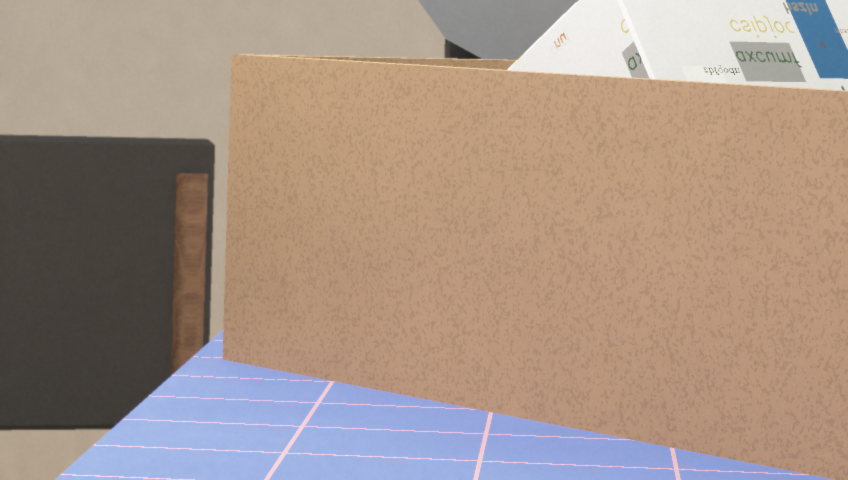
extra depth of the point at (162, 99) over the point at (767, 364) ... 3.15 metres
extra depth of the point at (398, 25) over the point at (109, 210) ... 0.91 metres
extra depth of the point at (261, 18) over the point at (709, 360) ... 3.06 metres
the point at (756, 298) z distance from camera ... 0.61 metres
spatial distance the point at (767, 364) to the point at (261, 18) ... 3.10 metres
